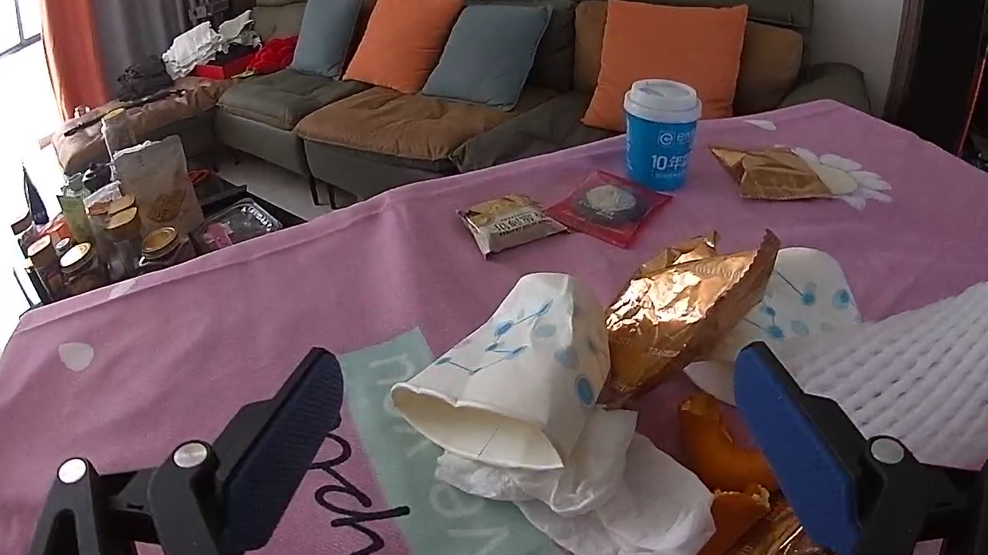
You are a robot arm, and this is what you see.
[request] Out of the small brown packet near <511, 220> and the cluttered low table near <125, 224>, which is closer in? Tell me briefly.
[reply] The small brown packet sits closer.
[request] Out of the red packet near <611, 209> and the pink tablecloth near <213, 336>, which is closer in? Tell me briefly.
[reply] The pink tablecloth sits closer.
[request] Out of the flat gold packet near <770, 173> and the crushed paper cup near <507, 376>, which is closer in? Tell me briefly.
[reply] The crushed paper cup sits closer.
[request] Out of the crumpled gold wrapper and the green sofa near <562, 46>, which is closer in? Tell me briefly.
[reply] The crumpled gold wrapper sits closer.
